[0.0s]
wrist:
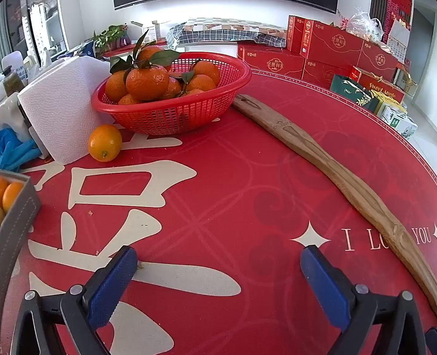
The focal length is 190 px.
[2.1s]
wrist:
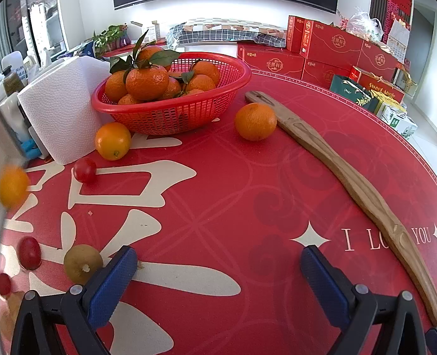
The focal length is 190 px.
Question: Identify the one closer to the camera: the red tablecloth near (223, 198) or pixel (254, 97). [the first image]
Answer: red tablecloth near (223, 198)

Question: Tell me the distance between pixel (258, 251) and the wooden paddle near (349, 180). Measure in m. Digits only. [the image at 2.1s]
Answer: 0.102

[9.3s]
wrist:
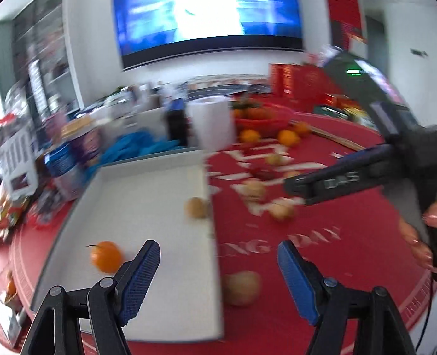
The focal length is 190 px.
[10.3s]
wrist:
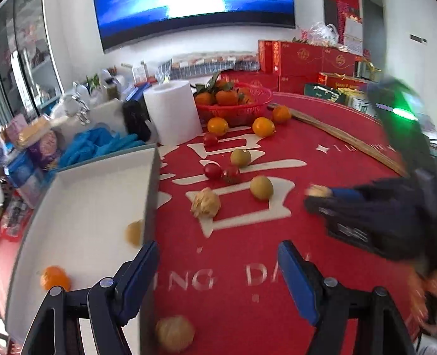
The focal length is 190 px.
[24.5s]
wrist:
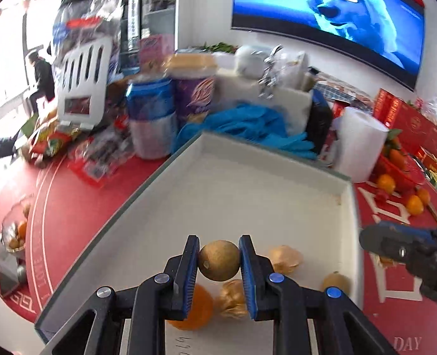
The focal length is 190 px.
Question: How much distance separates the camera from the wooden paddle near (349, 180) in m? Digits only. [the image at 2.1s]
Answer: 0.139

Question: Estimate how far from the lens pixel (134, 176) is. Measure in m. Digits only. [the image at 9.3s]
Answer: 0.335

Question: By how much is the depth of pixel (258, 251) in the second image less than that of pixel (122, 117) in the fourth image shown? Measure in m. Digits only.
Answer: 0.202

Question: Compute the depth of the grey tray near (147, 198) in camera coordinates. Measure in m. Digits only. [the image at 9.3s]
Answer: 0.277

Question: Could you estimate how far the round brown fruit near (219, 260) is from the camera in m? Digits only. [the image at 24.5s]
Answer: 0.095

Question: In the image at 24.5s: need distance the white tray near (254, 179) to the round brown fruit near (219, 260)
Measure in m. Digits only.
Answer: 0.153

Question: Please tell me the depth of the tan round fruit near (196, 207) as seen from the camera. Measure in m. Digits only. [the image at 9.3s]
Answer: 0.217

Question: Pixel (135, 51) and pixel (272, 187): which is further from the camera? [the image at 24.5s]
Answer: pixel (135, 51)

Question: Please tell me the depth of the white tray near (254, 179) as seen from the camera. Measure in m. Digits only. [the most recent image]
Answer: 0.236

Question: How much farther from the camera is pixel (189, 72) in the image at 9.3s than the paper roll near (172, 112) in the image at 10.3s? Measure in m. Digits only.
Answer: 1.460

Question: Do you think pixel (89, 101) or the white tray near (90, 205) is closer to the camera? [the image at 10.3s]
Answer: white tray near (90, 205)

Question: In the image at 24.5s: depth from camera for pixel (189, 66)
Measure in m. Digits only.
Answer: 0.217

